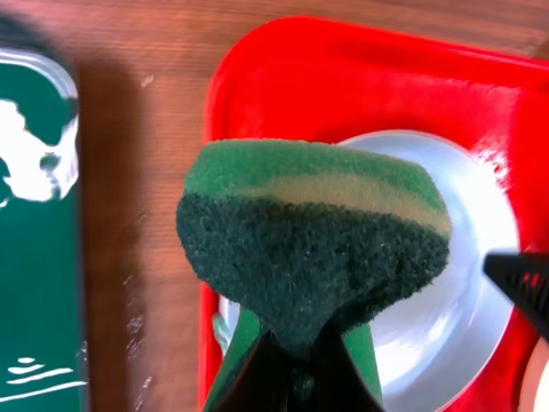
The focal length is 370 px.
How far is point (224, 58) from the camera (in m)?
0.174
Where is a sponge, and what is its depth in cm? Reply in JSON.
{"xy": [316, 227], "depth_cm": 7.3}
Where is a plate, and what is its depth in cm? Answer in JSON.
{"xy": [437, 332], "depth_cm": 25.6}
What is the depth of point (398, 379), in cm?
25.5
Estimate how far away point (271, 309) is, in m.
0.080
